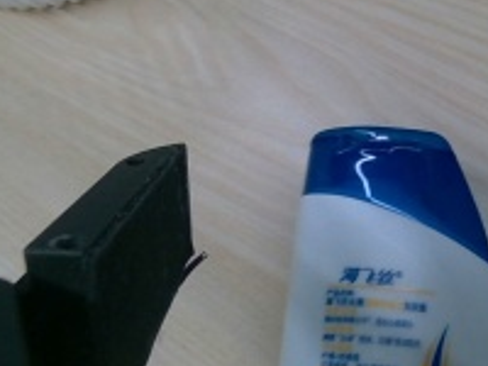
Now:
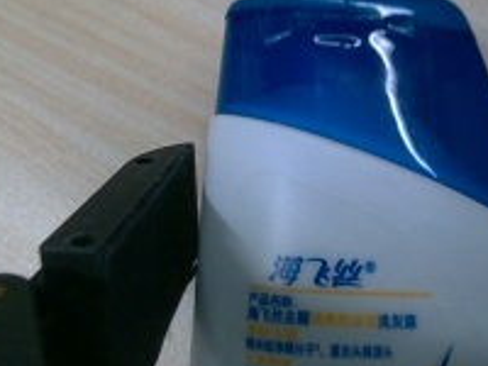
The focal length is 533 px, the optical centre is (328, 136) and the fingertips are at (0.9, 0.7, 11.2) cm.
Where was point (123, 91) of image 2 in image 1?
[227, 194]
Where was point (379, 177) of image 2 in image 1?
[402, 225]
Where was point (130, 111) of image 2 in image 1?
[232, 207]
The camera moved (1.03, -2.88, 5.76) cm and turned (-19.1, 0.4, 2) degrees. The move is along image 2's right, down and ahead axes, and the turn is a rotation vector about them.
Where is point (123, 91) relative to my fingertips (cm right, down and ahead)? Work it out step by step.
In image 1: (227, 194)
Lens distortion: small
Corrected for the turn = (227, 194) rotated by (19.1, -0.4, -2) degrees = (220, 18)
Shift in x = 220 − 123 = 97 px
Pixels from centre = 220 − 328 = -108 px
Depth = (focal length × move right − pixels from centre × move ahead) ÷ shift = (533 × 1.03 − (-108) × 5.76) ÷ 97 = (548.99 − (-622.08)) ÷ 97 = 1171.07 ÷ 97 = 12.1 cm
Right of the camera = (x − centre x) × depth ÷ focal length = (123 − 328) × 12.1 ÷ 533 = -4.7 cm
Down from the camera = (y − centre y) × depth ÷ focal length = (91 − 136) × 12.1 ÷ 533 = -1.0 cm
From the fingertips = (right, down, depth) − fingertips = (-4.7, -1.0, 12.1) − (0.9, 0.7, 11.2) = (-5.6, -1.7, 0.9) cm
Between the fingers? no
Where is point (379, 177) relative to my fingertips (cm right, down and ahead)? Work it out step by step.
In image 1: (402, 225)
Lens distortion: small
Corrected for the turn = (402, 225) rotated by (19.1, -0.4, -2) degrees = (398, 43)
Shift in y = 43 − 177 = -134 px
Pixels from centre = 43 − 136 = -93 px
Depth = (focal length × move down − pixels from centre × move ahead) ÷ shift = (533 × (-2.88) − (-93) × 5.76) ÷ (-134) = (-1535.04 − (-535.68)) ÷ (-134) = -999.36 ÷ (-134) = 7.5 cm
Right of the camera = (x − centre x) × depth ÷ focal length = (379 − 328) × 7.5 ÷ 533 = 0.7 cm
Down from the camera = (y − centre y) × depth ÷ focal length = (177 − 136) × 7.5 ÷ 533 = 0.6 cm
From the fingertips = (right, down, depth) − fingertips = (0.7, 0.6, 7.5) − (0.9, 0.7, 11.2) = (-0.2, -0.1, -3.7) cm
Between the fingers? maybe
